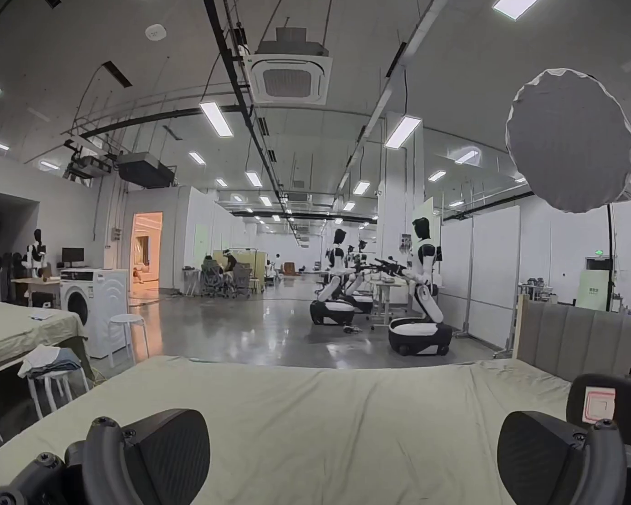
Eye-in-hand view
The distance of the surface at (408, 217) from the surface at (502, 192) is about 5.12 m.
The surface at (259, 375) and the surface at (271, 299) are 6.12 m apart.
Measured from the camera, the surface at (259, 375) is 0.99 m away.
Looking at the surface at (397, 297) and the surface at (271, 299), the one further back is the surface at (271, 299).
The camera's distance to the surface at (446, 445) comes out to 0.48 m.
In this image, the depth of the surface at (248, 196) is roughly 8.90 m.
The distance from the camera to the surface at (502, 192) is 8.00 m.
